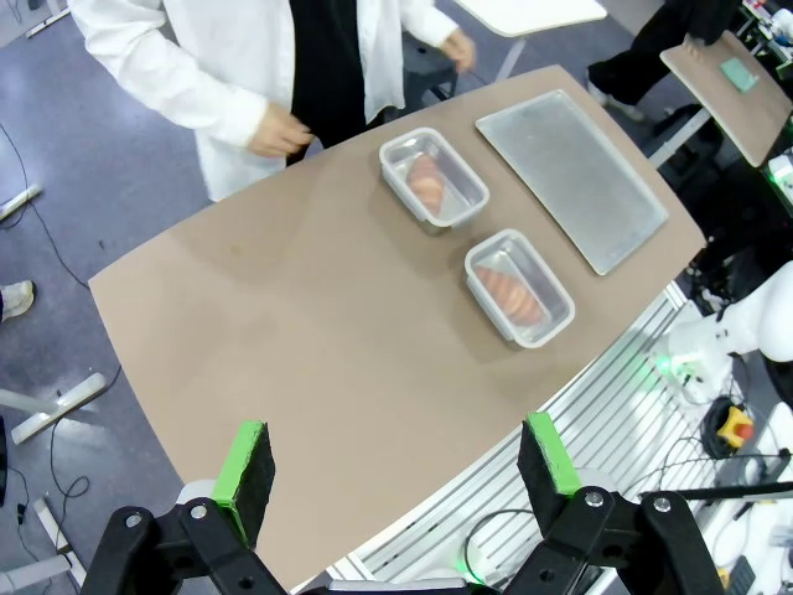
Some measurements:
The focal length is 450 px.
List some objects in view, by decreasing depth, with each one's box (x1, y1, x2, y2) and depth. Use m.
- black stool: [399, 33, 458, 115], 1.564 m
- teal cloth: [720, 57, 758, 93], 1.519 m
- gray rectangular tray: [476, 90, 668, 275], 0.890 m
- croissant: [408, 154, 445, 214], 0.809 m
- clear plastic container: [379, 128, 489, 233], 0.799 m
- clear plastic container: [465, 229, 575, 348], 0.777 m
- croissant: [476, 267, 543, 326], 0.755 m

